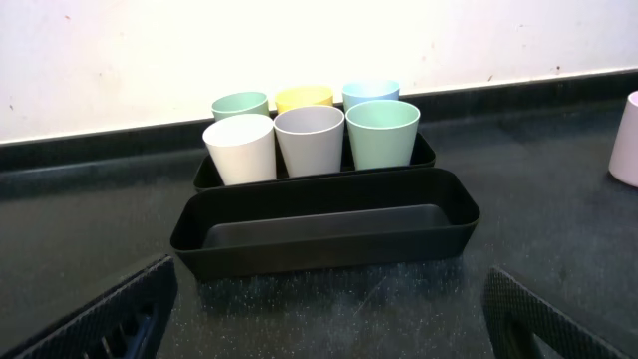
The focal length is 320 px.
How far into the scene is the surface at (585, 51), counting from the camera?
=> Looks like 46.7 centimetres.
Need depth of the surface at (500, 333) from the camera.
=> I'd say 8.0 centimetres.
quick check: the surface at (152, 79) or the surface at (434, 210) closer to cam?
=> I'd say the surface at (434, 210).
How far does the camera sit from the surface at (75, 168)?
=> Depth: 48.6 centimetres.
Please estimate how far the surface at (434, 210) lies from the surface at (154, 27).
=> The distance is about 40.4 centimetres.
